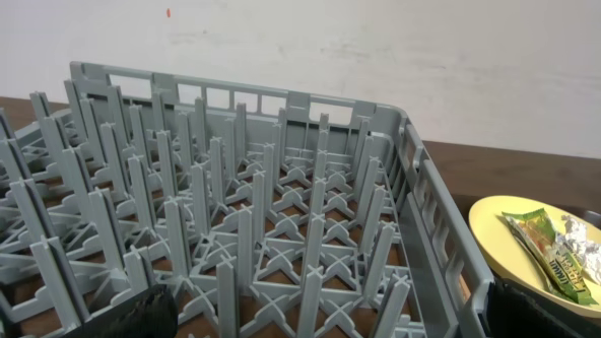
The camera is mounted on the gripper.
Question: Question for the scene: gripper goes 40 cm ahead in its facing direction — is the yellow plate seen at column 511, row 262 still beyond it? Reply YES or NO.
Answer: NO.

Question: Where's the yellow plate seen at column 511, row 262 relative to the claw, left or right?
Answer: Right.

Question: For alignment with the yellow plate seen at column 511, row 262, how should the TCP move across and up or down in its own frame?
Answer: 20.1 cm right / 16.3 cm down.

